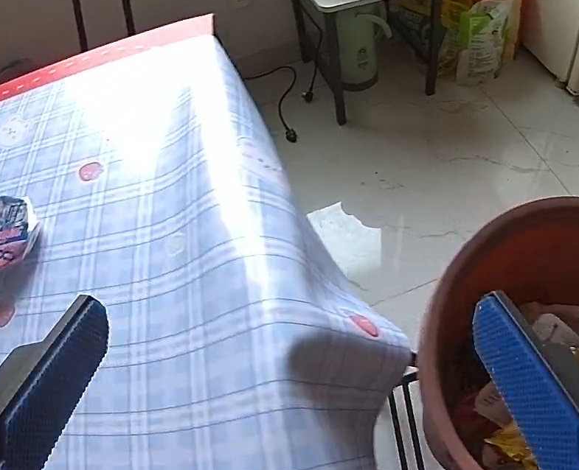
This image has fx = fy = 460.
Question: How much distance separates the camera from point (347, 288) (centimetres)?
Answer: Around 35.1 cm.

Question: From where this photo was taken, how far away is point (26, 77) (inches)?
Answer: Its depth is about 21.4 in.

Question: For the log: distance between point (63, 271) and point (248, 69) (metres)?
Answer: Close to 1.360 m.

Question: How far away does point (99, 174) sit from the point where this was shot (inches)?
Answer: Depth: 15.9 in.

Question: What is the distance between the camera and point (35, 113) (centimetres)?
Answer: Roughly 48.5 cm from the viewpoint.

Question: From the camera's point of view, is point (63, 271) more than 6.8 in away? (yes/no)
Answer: Yes

